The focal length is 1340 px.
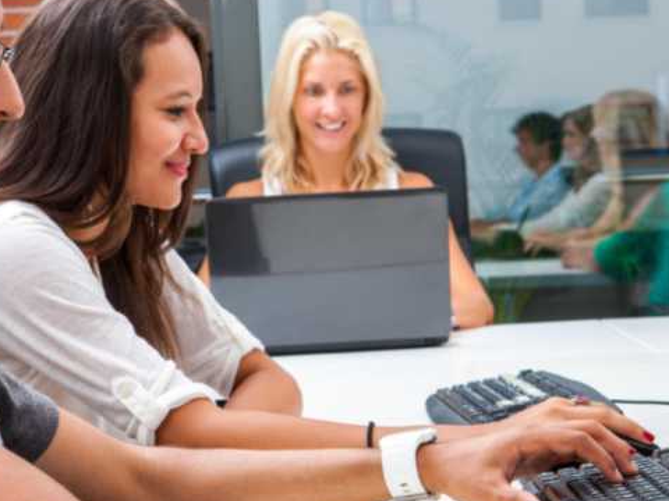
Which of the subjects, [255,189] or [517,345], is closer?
[517,345]

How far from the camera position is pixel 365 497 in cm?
128

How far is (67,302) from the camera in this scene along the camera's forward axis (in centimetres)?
163

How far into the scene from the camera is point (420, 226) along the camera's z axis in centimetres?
252

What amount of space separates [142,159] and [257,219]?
729mm

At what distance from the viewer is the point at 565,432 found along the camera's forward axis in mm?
1311

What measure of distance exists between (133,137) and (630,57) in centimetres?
304

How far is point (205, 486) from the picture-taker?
4.40ft

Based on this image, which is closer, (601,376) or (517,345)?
(601,376)

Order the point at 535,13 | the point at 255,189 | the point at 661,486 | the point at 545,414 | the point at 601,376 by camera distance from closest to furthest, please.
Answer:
1. the point at 661,486
2. the point at 545,414
3. the point at 601,376
4. the point at 255,189
5. the point at 535,13

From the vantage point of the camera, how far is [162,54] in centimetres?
179

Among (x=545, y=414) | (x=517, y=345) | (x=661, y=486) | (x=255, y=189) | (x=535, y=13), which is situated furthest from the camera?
(x=535, y=13)

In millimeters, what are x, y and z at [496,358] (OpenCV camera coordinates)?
(298, 198, 2441)

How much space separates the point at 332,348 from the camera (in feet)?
8.57

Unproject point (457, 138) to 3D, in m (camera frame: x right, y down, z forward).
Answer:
(0.33, -0.30, 3.61)

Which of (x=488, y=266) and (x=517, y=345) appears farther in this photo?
(x=488, y=266)

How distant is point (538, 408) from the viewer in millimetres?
1474

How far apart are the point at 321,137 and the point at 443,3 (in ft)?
3.95

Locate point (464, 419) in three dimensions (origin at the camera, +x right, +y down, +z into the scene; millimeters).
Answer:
(170, 222, 1740)

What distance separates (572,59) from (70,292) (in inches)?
124

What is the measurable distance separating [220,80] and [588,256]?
1.41m

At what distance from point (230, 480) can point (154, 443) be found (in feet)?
1.03

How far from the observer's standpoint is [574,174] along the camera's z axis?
15.0 feet
